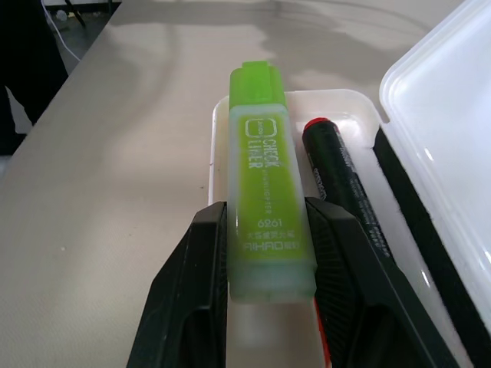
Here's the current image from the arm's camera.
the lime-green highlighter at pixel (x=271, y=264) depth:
8 cm.
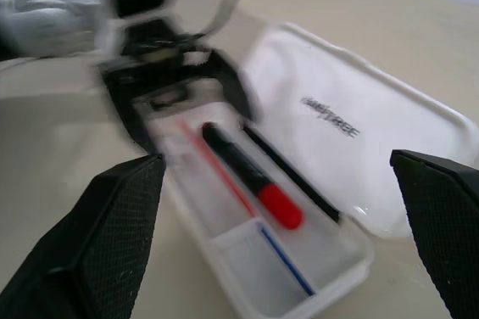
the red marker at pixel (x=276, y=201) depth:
24 cm.
